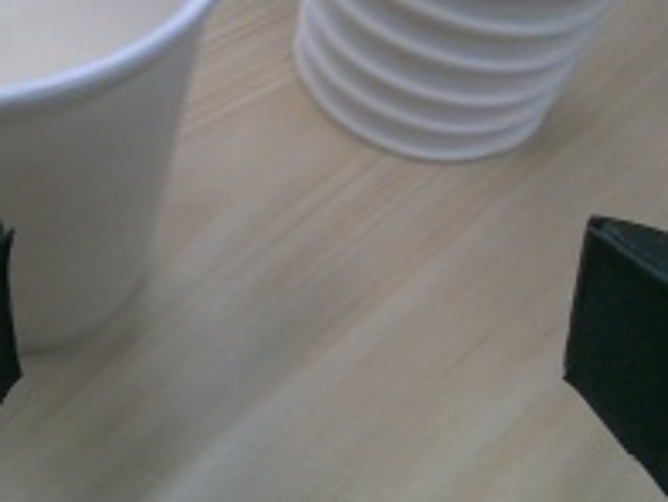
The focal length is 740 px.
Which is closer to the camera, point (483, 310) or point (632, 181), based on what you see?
point (483, 310)

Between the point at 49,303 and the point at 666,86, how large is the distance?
23.4 cm

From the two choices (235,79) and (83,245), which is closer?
(83,245)

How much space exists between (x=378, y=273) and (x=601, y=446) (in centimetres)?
6.8

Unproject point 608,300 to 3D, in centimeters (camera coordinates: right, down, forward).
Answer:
(3.2, 0.6, 9.2)

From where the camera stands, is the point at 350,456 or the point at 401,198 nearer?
the point at 350,456

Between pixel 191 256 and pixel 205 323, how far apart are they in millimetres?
21

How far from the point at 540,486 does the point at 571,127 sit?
127mm

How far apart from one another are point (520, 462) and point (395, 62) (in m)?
0.108

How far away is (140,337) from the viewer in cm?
17.8

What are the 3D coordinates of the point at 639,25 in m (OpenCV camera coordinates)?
(0.118, -0.089, 0.304)

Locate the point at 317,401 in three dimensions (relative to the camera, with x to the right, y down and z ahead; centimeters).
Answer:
(-0.5, 3.6, 18.0)

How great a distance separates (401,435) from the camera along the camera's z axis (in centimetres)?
18.0

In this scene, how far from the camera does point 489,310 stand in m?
0.207

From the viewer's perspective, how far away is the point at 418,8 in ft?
0.633

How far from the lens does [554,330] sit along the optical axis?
20.8 cm

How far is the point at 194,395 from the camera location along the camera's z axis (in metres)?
0.173

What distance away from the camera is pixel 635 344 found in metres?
0.088

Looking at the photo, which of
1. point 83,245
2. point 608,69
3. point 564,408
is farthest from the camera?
point 608,69

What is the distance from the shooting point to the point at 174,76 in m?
0.121

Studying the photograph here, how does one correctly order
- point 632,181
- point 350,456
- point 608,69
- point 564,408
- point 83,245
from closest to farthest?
point 83,245 → point 350,456 → point 564,408 → point 632,181 → point 608,69

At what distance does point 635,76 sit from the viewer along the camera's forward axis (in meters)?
0.283

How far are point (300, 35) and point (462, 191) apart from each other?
0.072m
